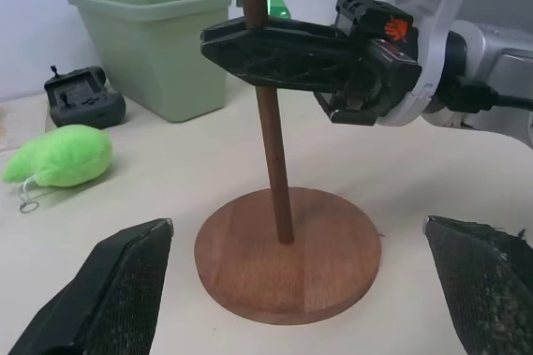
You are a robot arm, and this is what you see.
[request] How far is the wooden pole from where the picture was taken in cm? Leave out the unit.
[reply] 21.5
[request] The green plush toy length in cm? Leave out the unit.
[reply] 9.4
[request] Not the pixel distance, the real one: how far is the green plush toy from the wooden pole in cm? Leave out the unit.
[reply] 23.7
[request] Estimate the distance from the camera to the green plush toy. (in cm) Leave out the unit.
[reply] 34.5
